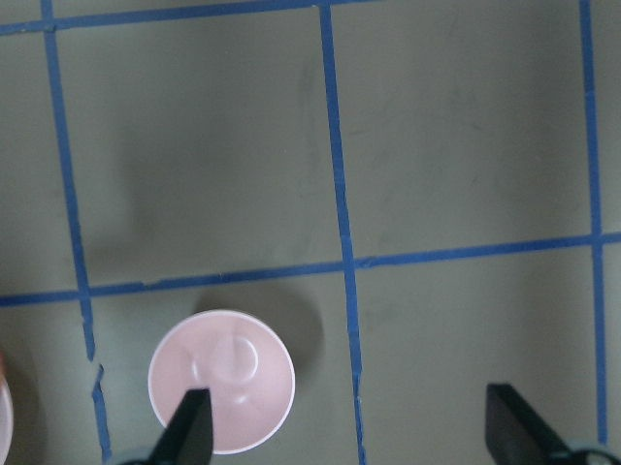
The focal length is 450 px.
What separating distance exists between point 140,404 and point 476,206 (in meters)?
0.364

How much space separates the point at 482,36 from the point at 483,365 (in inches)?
12.02

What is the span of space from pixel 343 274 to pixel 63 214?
259 millimetres

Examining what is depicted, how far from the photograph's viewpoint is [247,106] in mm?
404

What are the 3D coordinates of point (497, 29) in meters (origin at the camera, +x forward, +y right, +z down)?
(0.407, 0.168, -0.186)

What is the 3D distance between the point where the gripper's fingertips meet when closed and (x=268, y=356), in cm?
25.7

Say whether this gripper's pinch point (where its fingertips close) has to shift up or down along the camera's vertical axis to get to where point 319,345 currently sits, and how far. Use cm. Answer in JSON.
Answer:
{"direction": "down", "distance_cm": 4.7}

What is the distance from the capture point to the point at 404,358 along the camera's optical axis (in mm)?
425

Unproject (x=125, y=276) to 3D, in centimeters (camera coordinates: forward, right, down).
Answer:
(41.1, -17.0, 3.9)

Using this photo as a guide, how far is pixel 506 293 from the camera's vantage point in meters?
0.423

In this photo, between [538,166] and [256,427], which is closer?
[256,427]

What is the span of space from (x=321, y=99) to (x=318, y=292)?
176mm

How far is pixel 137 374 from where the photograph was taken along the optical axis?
1.373ft

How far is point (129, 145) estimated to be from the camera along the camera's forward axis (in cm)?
40.3

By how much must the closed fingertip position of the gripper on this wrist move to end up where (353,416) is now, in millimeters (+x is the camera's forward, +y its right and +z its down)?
(268, 28, 115)

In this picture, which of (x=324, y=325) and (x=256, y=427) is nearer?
(x=256, y=427)

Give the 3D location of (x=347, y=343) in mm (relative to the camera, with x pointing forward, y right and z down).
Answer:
(423, 34, 103)

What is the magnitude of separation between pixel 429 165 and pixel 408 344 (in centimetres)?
16.9

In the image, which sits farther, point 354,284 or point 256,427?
point 354,284

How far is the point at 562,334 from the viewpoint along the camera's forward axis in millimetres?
428

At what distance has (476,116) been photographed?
0.412 metres

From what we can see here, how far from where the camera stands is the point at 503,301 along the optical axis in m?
0.424

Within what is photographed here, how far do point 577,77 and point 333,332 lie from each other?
32.6 centimetres

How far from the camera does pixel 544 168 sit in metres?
0.417

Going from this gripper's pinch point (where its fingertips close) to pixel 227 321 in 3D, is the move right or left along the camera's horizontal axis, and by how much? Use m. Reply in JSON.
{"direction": "left", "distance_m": 0.088}
